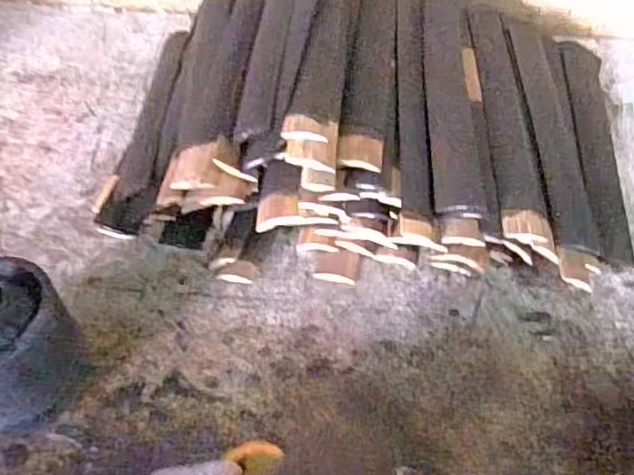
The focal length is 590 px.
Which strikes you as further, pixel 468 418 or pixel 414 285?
pixel 414 285

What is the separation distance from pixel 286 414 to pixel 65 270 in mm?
265

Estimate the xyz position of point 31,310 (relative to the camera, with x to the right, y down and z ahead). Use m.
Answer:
(-0.205, 0.052, 0.449)

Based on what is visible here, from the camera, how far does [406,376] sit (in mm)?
523

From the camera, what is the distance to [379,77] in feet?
1.949

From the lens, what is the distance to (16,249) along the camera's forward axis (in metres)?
0.615

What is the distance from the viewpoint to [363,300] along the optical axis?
0.570m

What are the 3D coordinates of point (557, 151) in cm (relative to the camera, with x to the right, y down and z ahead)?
(25.9, -9.2, 61.6)

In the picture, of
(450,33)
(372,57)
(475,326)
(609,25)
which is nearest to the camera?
(475,326)

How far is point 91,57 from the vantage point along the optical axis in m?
0.793

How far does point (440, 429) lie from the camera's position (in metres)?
0.496

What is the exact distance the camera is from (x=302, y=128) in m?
0.511

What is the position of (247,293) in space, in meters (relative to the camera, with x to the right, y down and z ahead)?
(-0.065, 0.053, 0.578)

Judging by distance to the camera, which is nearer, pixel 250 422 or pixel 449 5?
pixel 250 422

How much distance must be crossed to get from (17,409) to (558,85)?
0.630m

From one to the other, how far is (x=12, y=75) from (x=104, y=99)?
0.130 metres

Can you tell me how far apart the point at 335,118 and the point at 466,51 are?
0.708 feet

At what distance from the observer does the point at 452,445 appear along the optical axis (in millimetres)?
488

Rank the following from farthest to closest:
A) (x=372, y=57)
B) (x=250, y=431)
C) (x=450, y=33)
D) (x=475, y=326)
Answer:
(x=450, y=33) → (x=372, y=57) → (x=475, y=326) → (x=250, y=431)

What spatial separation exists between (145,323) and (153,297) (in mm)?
29

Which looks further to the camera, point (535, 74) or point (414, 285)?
point (535, 74)

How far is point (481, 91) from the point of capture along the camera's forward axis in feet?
2.034

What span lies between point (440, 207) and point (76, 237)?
0.370 meters
